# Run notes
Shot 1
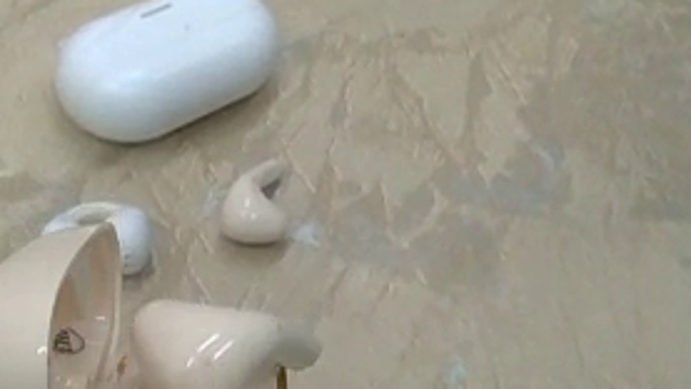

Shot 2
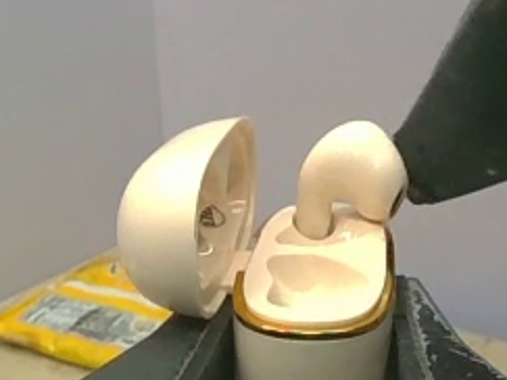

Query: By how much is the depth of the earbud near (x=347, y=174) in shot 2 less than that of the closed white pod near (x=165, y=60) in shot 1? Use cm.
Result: 12.5 cm.
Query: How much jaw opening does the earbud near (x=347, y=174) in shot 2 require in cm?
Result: 1.9 cm.
